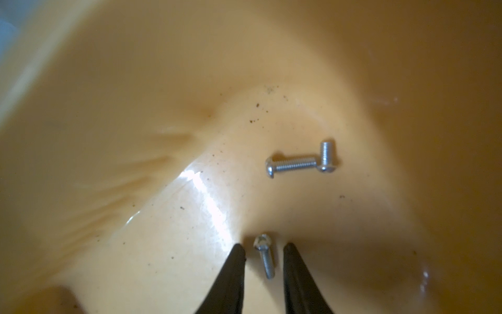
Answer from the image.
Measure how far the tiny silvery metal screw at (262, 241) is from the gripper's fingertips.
1 centimetre
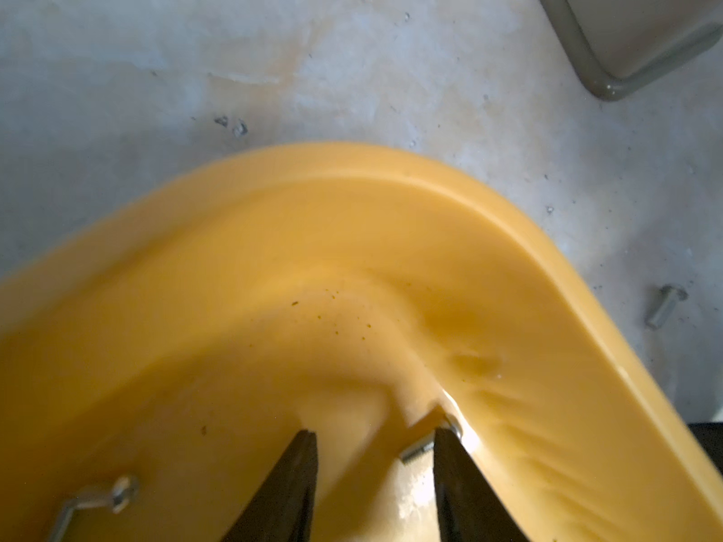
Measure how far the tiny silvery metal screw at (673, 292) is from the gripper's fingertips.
16 centimetres
